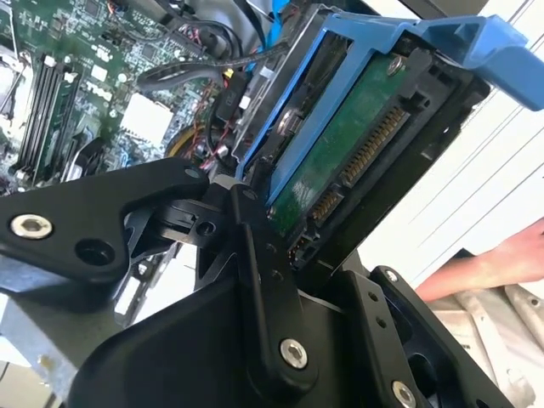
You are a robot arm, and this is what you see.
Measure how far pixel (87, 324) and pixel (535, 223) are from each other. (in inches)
27.1 in.
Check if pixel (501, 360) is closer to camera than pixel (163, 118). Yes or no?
No.
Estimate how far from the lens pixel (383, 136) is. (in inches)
3.6 in.
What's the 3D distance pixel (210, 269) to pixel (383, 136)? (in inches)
2.5 in.
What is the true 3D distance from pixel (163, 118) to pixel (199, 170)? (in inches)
10.8 in.
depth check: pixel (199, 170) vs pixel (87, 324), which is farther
Pixel (199, 170).
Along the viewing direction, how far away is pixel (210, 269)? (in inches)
4.1 in.
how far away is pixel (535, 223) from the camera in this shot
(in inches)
22.0 in.
